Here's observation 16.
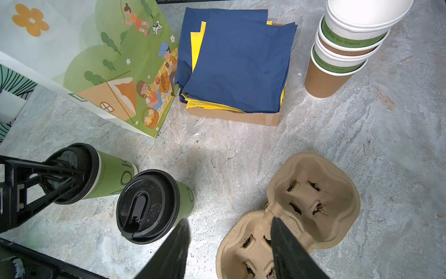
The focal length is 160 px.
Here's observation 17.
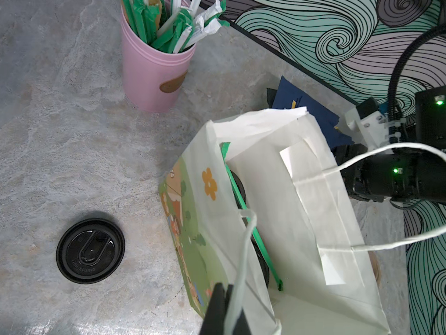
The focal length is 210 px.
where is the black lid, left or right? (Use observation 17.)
Left.
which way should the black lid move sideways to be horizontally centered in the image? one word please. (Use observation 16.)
Right.
